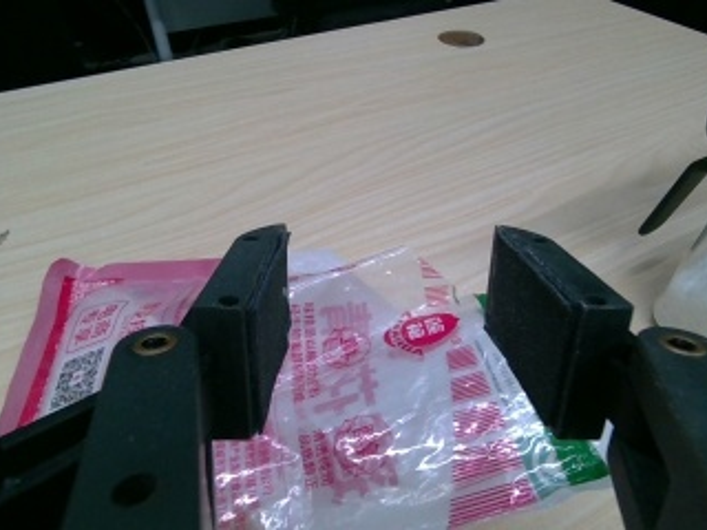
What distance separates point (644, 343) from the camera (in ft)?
0.234

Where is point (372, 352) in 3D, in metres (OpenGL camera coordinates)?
(0.007, -0.034, -0.189)

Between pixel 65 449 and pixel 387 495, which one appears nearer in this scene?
pixel 65 449

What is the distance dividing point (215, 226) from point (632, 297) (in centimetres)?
24.2

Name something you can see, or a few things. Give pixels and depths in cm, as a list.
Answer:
- pink packet (365,387): 17.7 cm

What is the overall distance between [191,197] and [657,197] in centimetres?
31.0

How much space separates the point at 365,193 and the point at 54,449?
26.8 centimetres

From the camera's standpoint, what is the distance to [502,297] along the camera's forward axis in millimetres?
102

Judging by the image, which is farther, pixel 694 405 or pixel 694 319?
pixel 694 319

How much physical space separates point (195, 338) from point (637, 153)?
38.2cm

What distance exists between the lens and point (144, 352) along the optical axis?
0.071 meters

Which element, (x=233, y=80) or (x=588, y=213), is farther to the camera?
(x=233, y=80)

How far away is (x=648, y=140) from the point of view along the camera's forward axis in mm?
370

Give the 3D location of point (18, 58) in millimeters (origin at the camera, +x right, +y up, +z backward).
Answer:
(-981, 606, -1402)

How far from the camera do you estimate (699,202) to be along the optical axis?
314 mm

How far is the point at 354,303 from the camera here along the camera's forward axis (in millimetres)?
205

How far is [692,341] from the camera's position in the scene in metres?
0.071

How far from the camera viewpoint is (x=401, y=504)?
0.146 meters
